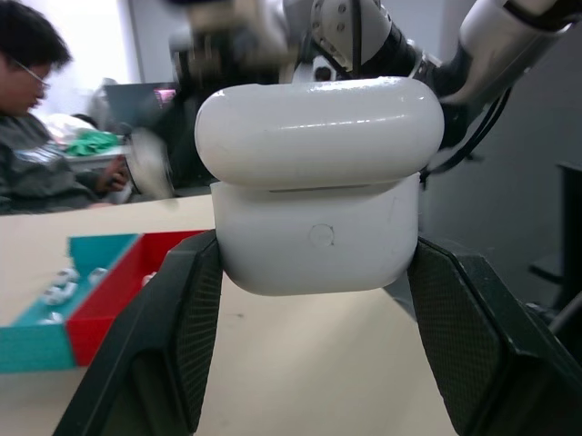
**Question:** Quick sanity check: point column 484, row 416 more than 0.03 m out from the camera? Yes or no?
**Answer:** yes

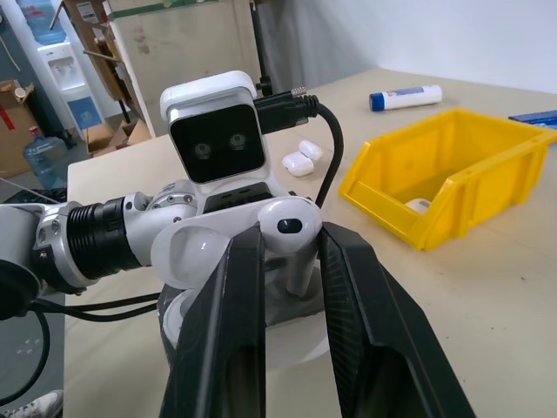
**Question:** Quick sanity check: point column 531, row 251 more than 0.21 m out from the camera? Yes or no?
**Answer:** yes

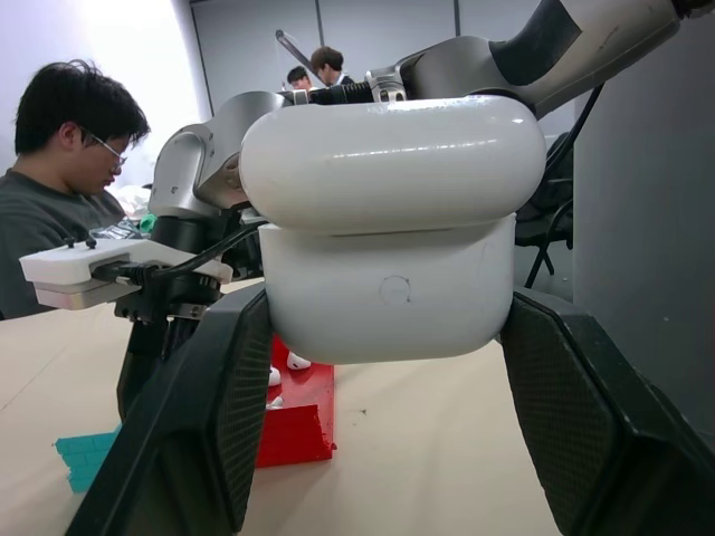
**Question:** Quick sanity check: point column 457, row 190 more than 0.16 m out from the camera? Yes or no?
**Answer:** no

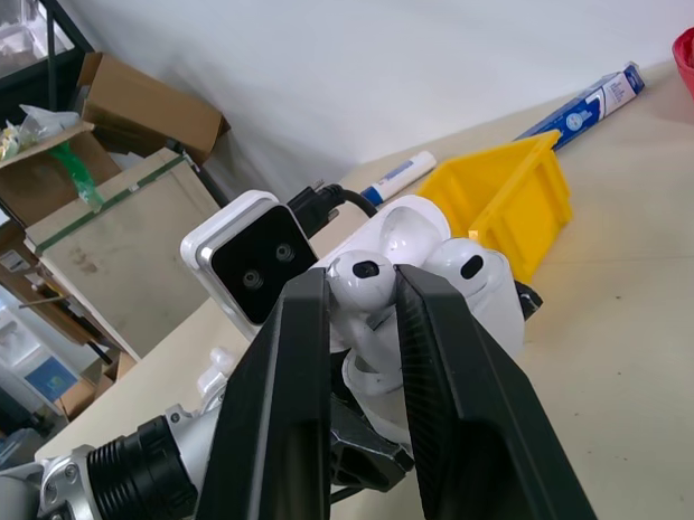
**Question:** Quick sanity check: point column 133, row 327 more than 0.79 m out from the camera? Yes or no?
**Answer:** yes

